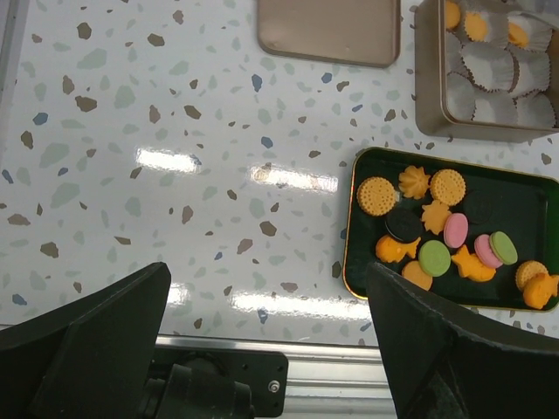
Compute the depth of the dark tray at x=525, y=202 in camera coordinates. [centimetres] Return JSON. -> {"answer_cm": 47.1}
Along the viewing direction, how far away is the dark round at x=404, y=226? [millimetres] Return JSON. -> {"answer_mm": 405}
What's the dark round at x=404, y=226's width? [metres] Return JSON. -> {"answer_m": 0.044}
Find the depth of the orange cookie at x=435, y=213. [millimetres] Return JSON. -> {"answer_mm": 424}
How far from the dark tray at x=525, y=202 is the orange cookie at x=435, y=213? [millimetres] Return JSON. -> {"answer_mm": 155}
